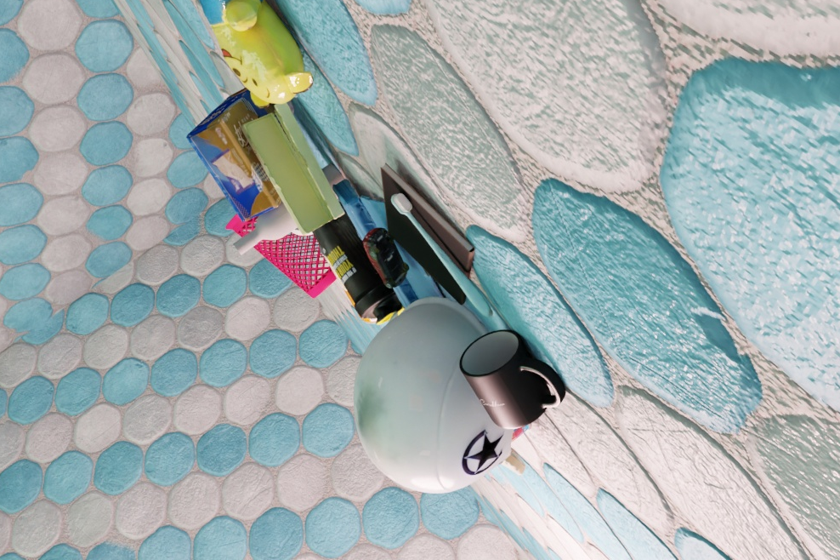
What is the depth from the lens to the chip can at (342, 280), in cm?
148.2
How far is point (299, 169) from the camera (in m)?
1.115
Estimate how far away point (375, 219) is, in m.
1.129
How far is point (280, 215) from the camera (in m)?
1.182
